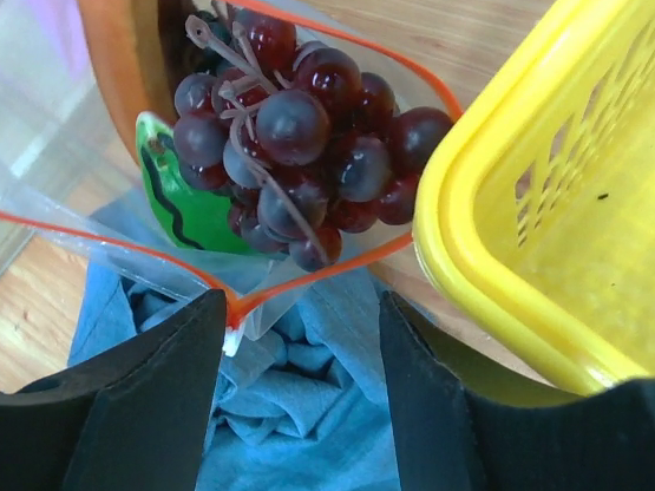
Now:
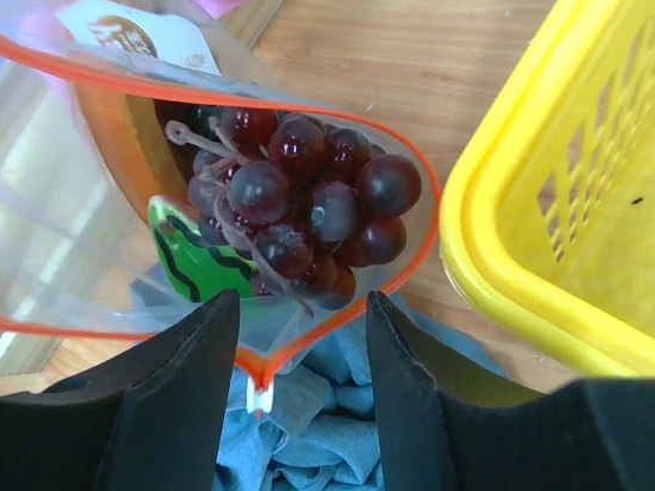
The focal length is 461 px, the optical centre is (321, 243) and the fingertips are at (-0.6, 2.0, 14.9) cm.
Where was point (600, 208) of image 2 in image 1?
[567, 199]
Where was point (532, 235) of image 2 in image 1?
[501, 218]
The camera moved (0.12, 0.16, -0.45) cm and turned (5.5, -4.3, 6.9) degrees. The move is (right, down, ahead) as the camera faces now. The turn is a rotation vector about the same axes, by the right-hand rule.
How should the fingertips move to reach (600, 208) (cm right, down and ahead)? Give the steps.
Same point in image 1: (567, 199)
Lens distortion: small
Corrected for the turn = (567, 199) rotated by (-5.5, 4.3, -6.9) degrees = (606, 210)
Shift in x = 606 - 600 = 6 px, too small to triangulate
Estimated depth ≈ 29.0 cm
Right of the camera ≈ 17.8 cm
Down from the camera ≈ -2.3 cm
Offset = (right, down, depth) - fingertips = (17.8, -2.3, 29.0) - (-0.6, 2.0, 14.9) = (18.4, -4.3, 14.1) cm
Between the fingers? no
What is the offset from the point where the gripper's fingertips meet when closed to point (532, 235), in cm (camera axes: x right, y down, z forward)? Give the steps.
Same point in image 1: (501, 218)
Lens distortion: small
Corrected for the turn = (501, 218) rotated by (-5.5, 4.3, -6.9) degrees = (540, 238)
Shift in x = 540 - 532 = 8 px, too small to triangulate
Estimated depth ≈ 15.2 cm
Right of the camera = (x - centre x) × depth / focal length = (532 - 321) × 15.2 / 461 = 7.0 cm
Down from the camera = (y - centre y) × depth / focal length = (235 - 243) × 15.2 / 461 = -0.3 cm
Offset = (right, down, depth) - fingertips = (7.0, -0.3, 15.2) - (-0.6, 2.0, 14.9) = (7.6, -2.3, 0.3) cm
Between the fingers? no
